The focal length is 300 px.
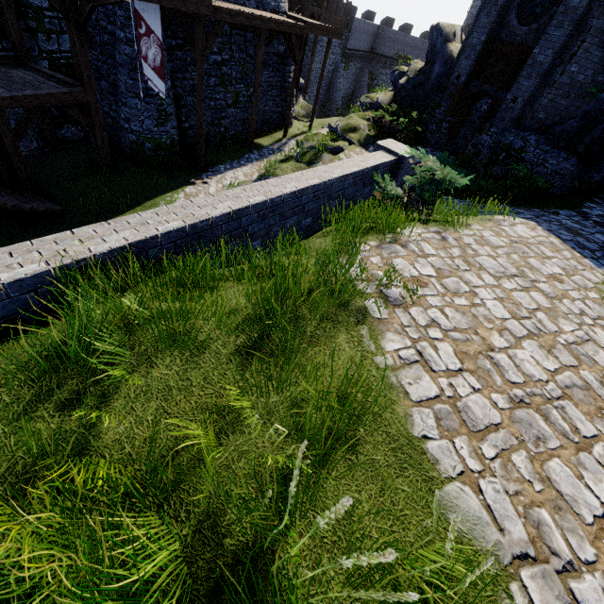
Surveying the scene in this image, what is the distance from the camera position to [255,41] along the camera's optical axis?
667 inches

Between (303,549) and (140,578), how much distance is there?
86 centimetres

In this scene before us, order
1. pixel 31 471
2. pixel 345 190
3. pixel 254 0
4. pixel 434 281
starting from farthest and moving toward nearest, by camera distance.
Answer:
pixel 254 0, pixel 345 190, pixel 434 281, pixel 31 471

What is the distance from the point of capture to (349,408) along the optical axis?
2311 mm

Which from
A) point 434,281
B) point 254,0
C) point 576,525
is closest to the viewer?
point 576,525

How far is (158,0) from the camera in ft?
30.6

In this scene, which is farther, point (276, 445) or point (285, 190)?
point (285, 190)

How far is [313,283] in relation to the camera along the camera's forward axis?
11.6ft

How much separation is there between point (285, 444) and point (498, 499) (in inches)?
63.8

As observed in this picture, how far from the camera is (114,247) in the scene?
3.26m

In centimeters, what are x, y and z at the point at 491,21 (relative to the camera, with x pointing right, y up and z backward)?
(809, 1200, -1291)

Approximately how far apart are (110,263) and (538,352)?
4.97m

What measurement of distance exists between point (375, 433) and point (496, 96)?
16.6 meters

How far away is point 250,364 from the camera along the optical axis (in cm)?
265

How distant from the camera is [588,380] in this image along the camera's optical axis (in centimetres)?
336

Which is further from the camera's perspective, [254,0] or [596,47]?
[254,0]

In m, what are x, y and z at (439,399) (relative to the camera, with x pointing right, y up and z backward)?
(1.25, -0.89, -2.74)

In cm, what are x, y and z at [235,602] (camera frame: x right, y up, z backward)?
(-34, -155, -155)

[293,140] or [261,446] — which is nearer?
[261,446]

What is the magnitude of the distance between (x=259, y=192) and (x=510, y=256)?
4390 millimetres

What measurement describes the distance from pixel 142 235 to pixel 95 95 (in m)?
11.2

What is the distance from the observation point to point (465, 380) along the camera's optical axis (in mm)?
2967

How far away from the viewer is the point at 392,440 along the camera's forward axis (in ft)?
7.77
